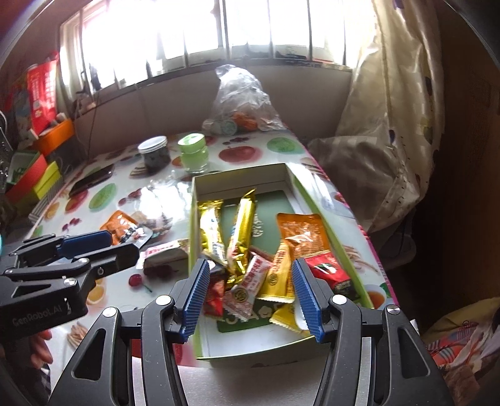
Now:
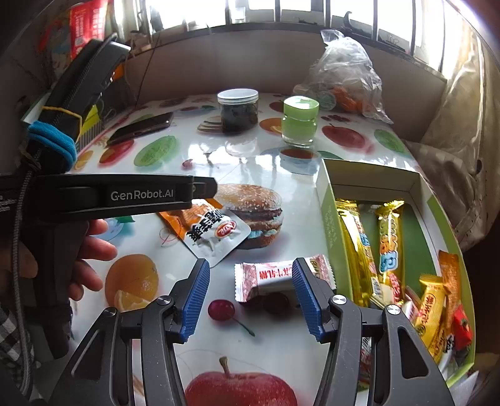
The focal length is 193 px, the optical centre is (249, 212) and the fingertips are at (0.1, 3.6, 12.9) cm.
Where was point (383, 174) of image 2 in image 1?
[247, 173]
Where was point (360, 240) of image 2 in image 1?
[212, 223]
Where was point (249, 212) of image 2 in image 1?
[153, 223]
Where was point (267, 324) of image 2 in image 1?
[159, 284]
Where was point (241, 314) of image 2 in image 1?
[145, 280]
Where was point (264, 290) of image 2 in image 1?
[153, 262]
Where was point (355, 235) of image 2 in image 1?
[206, 220]
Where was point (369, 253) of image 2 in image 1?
[216, 229]
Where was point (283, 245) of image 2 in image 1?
[171, 237]
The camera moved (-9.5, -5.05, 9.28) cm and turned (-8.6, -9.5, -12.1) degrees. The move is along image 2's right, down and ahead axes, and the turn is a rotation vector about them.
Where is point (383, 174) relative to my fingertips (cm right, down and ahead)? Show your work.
In image 1: (247, 173)
Lens distortion: too large to triangulate
Estimated depth ≈ 18.3 cm
Right of the camera ≈ 15.9 cm
Down from the camera ≈ -4.6 cm
From the fingertips = (right, down, depth) - fingertips = (15.9, -4.6, 18.3) - (0.1, 3.6, 12.9) = (15.8, -8.2, 5.4) cm
Would the fingertips close on that exact spot? no
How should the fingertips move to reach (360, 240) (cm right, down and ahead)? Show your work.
In image 1: (212, 223)
Lens distortion: too large to triangulate
Estimated depth ≈ 13.1 cm
Right of the camera ≈ 8.7 cm
Down from the camera ≈ 2.2 cm
From the fingertips = (right, down, depth) - fingertips = (8.7, 2.2, 13.1) - (0.1, 3.6, 12.9) = (8.6, -1.4, 0.2) cm
Would the fingertips close on that exact spot? no
